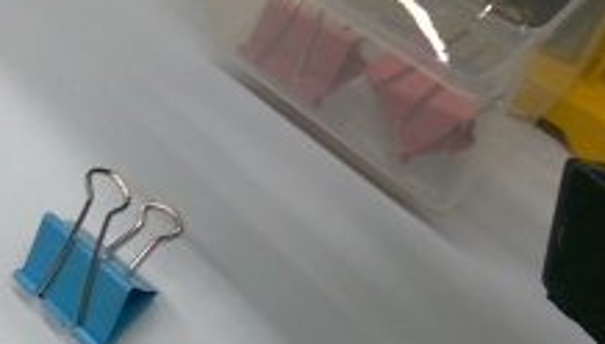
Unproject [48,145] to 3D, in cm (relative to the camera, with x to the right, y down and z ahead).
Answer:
(-10.2, -1.0, 23.1)

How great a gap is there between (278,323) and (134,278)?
0.160 feet

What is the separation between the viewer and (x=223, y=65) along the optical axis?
0.27 metres

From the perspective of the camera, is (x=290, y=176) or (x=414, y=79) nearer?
(x=414, y=79)

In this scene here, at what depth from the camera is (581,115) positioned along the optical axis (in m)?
0.23

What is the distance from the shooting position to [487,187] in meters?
0.24

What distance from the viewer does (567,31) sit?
155mm

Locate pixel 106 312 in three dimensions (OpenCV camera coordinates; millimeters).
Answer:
(-60, 43, 180)

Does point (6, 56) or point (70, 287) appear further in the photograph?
point (6, 56)

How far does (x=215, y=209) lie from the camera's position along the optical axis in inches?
8.70

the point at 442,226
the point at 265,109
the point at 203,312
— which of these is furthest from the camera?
the point at 265,109

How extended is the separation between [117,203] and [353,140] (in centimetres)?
8.9

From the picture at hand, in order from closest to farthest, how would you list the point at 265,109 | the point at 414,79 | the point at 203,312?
the point at 414,79 → the point at 203,312 → the point at 265,109

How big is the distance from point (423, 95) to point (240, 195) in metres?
0.09

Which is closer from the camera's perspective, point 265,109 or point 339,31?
point 339,31

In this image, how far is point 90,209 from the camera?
216 millimetres

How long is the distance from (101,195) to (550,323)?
15.8 centimetres

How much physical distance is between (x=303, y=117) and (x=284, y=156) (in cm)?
2.2

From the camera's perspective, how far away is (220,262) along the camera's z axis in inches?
8.23

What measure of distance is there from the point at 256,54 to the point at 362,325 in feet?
0.32

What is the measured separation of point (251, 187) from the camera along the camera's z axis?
0.23 meters

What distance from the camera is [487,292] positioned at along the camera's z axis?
0.21 m

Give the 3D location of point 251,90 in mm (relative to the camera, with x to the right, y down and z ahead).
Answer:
(-22, -35, 258)
